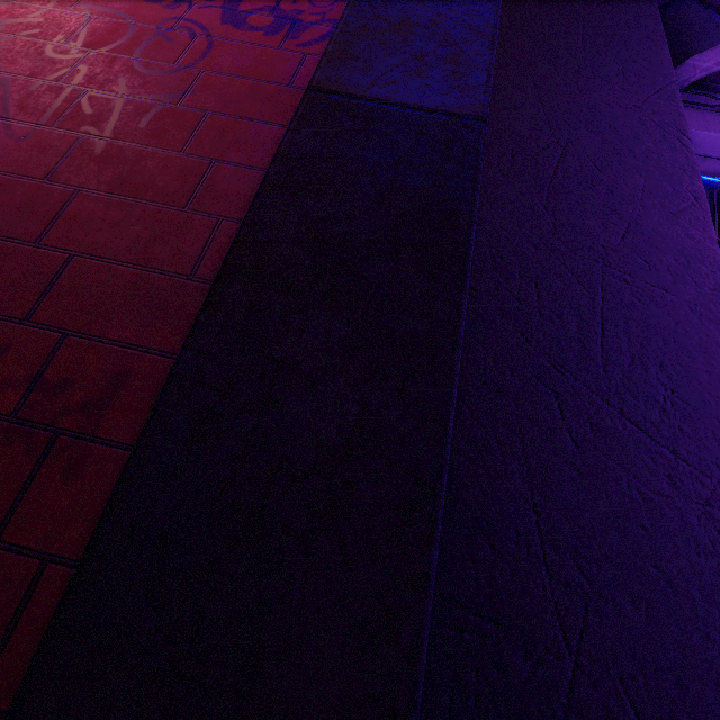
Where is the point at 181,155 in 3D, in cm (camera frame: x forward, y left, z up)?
(258, 128, 146)

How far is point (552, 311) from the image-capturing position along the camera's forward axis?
3.21 metres

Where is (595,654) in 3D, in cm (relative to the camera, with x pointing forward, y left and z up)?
(219, -143, -179)

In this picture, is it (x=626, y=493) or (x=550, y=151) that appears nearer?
(x=626, y=493)

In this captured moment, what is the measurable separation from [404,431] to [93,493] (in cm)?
145

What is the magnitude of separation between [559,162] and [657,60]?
289 cm

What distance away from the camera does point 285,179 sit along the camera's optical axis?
6.84 ft

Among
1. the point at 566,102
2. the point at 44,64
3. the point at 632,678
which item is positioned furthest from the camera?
the point at 566,102

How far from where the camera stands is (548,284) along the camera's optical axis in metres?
3.33

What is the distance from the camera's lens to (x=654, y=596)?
233 centimetres

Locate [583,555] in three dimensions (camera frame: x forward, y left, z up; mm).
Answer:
(2412, -1496, -1308)

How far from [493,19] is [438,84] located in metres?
1.08

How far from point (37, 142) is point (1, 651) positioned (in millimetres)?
3075

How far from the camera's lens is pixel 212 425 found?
148 centimetres

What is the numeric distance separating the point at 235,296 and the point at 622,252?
3.72 m

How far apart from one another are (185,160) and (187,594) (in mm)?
2674

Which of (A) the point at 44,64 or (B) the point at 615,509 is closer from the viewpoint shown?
(B) the point at 615,509

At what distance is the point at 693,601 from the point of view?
233cm

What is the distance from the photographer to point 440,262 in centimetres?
188

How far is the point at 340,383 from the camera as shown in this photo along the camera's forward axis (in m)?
1.59

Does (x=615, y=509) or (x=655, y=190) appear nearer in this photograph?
(x=615, y=509)

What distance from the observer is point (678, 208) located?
381 centimetres

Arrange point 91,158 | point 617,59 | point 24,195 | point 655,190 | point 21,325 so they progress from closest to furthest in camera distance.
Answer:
point 21,325 → point 24,195 → point 91,158 → point 655,190 → point 617,59
